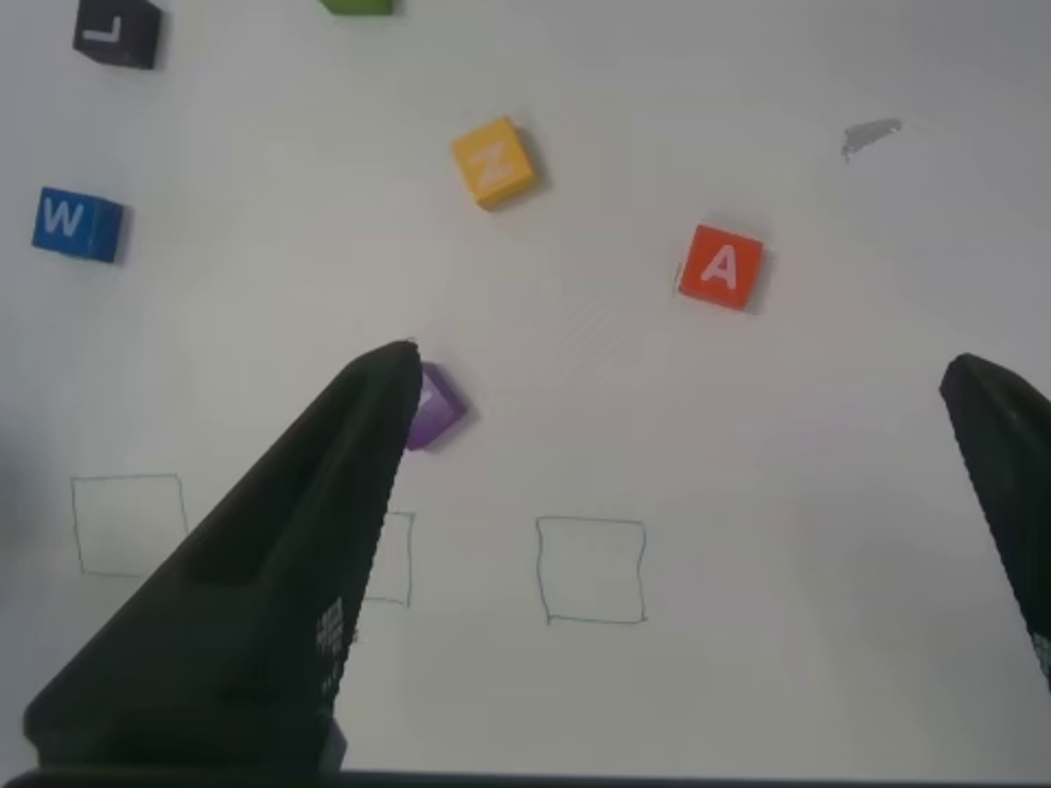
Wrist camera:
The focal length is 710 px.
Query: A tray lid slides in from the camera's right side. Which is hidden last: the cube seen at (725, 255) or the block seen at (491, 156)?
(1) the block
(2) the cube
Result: (1)
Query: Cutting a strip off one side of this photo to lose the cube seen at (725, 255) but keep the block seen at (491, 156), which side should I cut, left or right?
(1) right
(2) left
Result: (1)
